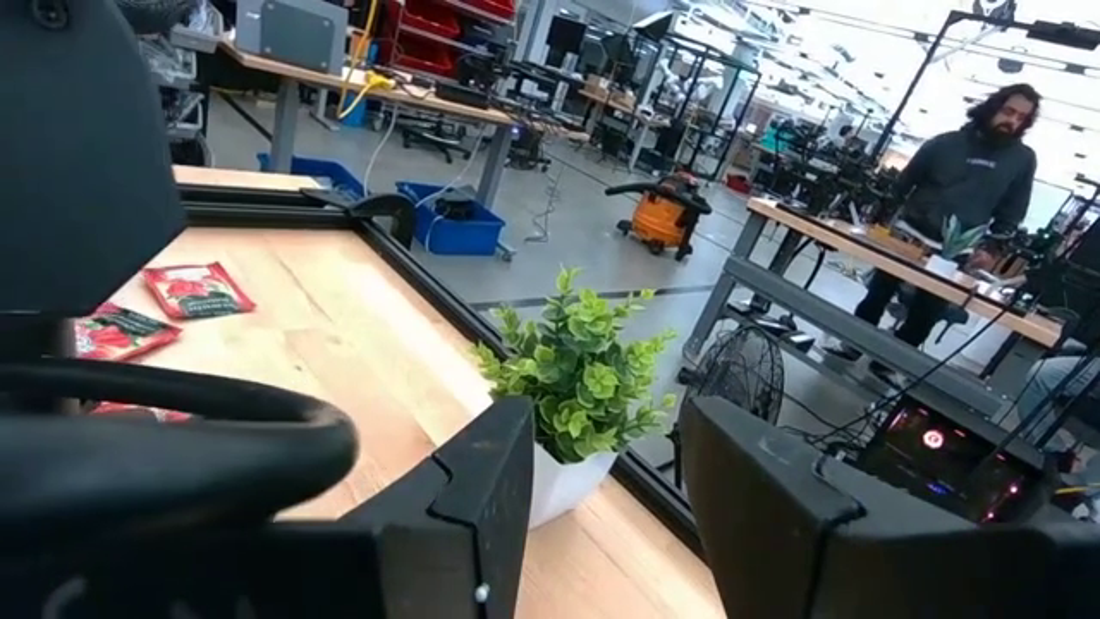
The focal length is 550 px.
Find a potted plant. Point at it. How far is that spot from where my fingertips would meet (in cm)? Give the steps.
Where the fingertips would meet: pixel (607, 405), depth ≈ 10.9 cm
Potted plant: pixel (959, 239), depth ≈ 202.9 cm
Ahead = object depth - fingertip depth = 202.9 - 10.9 = 192.0 cm
Right of the fingertips ≈ 150.7 cm
Down from the fingertips ≈ -28.6 cm
Distance = √(ahead² + right² + down²) = √(192.0² + 150.7² + (-28.6)²) = 245.7 cm
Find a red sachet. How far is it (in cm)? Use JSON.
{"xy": [196, 291], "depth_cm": 45.9}
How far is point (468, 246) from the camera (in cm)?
278.9
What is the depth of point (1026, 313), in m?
1.96
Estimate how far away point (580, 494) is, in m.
0.36
